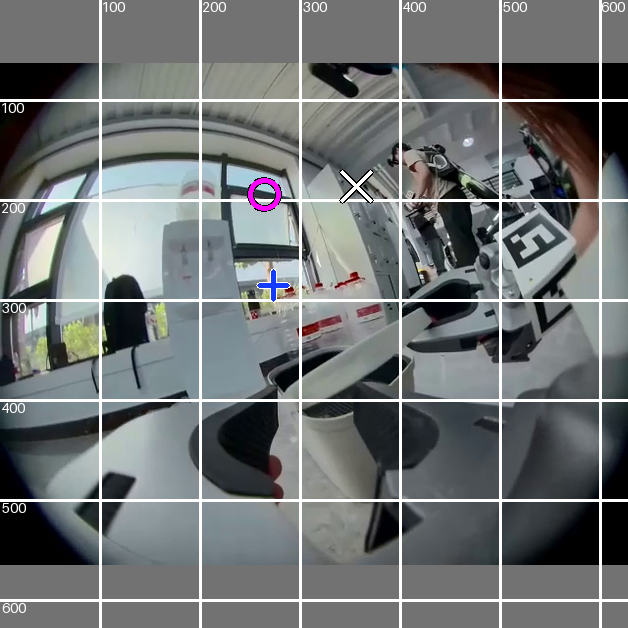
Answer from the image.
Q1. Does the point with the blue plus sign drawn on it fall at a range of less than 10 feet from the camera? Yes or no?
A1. Yes.

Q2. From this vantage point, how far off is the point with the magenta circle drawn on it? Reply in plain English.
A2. Estimated at 4.9 feet.

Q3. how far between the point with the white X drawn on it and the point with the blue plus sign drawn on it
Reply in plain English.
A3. Just about 5.3 feet.

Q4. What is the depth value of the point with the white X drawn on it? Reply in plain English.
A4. The point with the white X drawn on it sits about 4.9 feet away.

